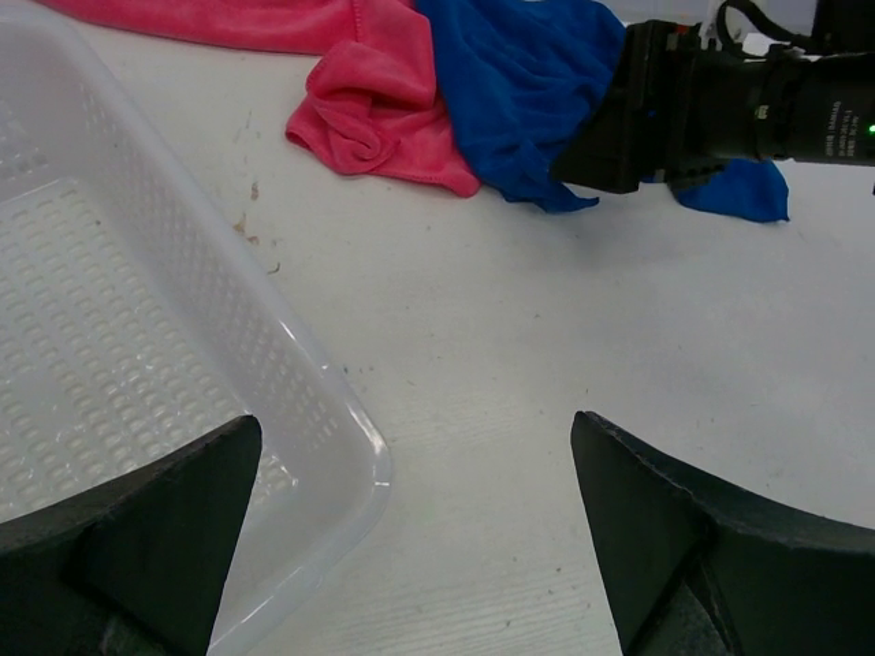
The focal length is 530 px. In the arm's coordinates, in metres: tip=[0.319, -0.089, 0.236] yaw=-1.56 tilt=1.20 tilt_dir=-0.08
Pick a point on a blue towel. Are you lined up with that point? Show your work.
Blue towel: pixel (524, 67)
Where the gripper would land if lowered straight down: (369, 464)
Offset right in the image ≈ 0.135 m
Offset up in the image ≈ 0.368 m
Image right, in the arm's axes = (cos(yaw), sin(yaw)) = (cos(-1.56), sin(-1.56)) = (0.011, -1.000)
Image up, in the arm's axes = (-sin(yaw), cos(yaw)) = (1.000, 0.011)
Move = offset right × image right + offset up × image up = 0.135 × (0.011, -1.000) + 0.368 × (1.000, 0.011) = (0.369, -0.131) m
New position = tip + move = (0.319, -0.089) + (0.369, -0.131) = (0.688, -0.220) m
Distance to move = √(0.369² + (-0.131)²) = 0.392 m
Lined up (within 0.02 m)? 0.392 ≥ 0.02, so no
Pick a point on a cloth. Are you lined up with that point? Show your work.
Cloth: pixel (372, 115)
Where the gripper would land if lowered straight down: (369, 464)
Offset right in the image ≈ -0.001 m
Offset up in the image ≈ 0.285 m
Image right, in the arm's axes = (cos(yaw), sin(yaw)) = (cos(-1.56), sin(-1.56)) = (0.011, -1.000)
Image up, in the arm's axes = (-sin(yaw), cos(yaw)) = (1.000, 0.011)
Move = offset right × image right + offset up × image up = -0.001 × (0.011, -1.000) + 0.285 × (1.000, 0.011) = (0.285, 0.004) m
New position = tip + move = (0.319, -0.089) + (0.285, 0.004) = (0.604, -0.085) m
Distance to move = √(0.285² + 0.004²) = 0.285 m
Lined up (within 0.02 m)? 0.285 ≥ 0.02, so no
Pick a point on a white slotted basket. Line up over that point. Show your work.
White slotted basket: pixel (146, 334)
Where the gripper would land if lowered straight down: (369, 464)
Offset right in the image ≈ -0.139 m
Offset up in the image ≈ 0.090 m
Image right, in the arm's axes = (cos(yaw), sin(yaw)) = (cos(-1.56), sin(-1.56)) = (0.011, -1.000)
Image up, in the arm's axes = (-sin(yaw), cos(yaw)) = (1.000, 0.011)
Move = offset right × image right + offset up × image up = -0.139 × (0.011, -1.000) + 0.090 × (1.000, 0.011) = (0.088, 0.140) m
New position = tip + move = (0.319, -0.089) + (0.088, 0.140) = (0.407, 0.051) m
Distance to move = √(0.088² + 0.140²) = 0.165 m
Lined up before the move (within 0.02 m)? 0.165 ≥ 0.02, so no
